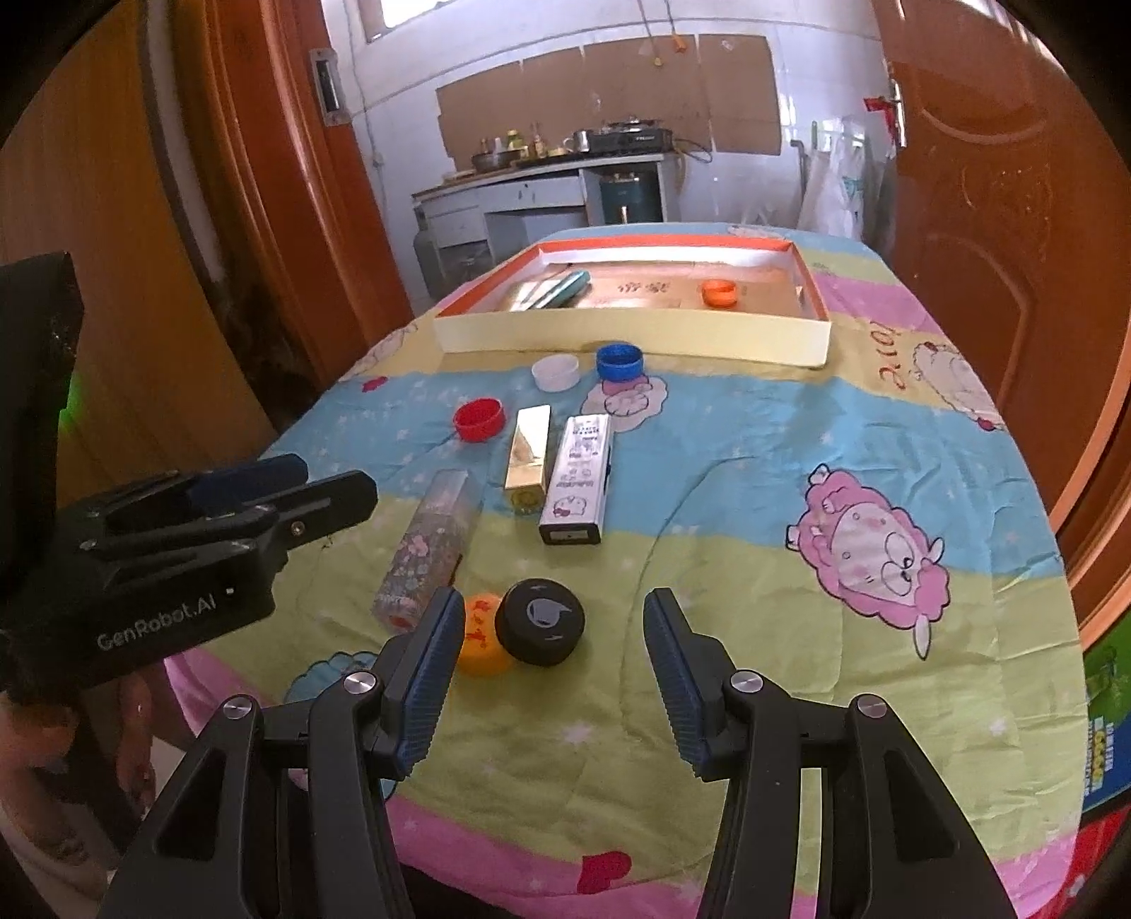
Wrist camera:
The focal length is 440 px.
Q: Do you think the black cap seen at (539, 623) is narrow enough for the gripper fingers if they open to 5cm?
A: Yes.
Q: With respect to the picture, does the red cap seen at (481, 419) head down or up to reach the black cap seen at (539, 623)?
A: down
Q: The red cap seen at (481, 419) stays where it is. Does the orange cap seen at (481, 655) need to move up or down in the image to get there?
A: up
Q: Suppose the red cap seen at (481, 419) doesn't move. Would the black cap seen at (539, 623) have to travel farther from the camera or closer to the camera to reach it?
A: farther
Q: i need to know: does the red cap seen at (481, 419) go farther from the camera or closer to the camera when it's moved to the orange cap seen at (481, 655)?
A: closer
